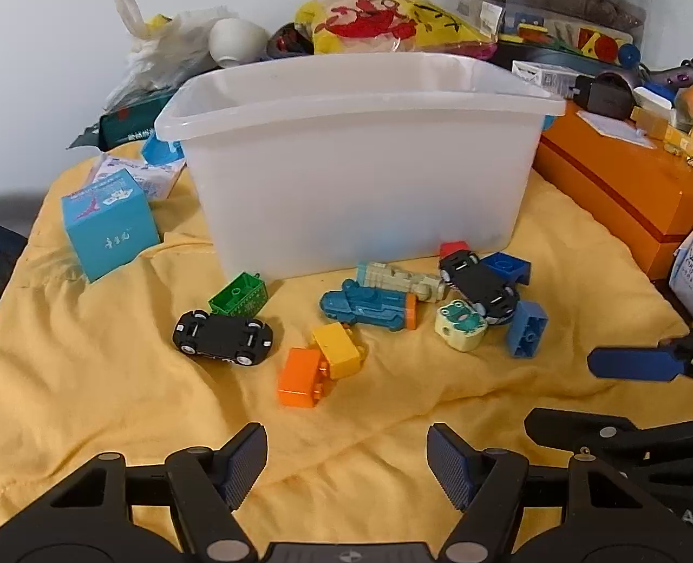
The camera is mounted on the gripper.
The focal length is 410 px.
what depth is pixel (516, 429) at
about 19.8 centimeters
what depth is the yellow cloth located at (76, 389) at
about 22.2 centimeters
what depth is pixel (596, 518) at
about 5.7 centimeters
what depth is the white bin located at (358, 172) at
about 25.4 centimeters
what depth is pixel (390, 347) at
about 25.1 centimeters
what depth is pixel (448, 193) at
about 27.8 centimeters
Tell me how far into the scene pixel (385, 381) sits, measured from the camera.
about 23.0 centimeters
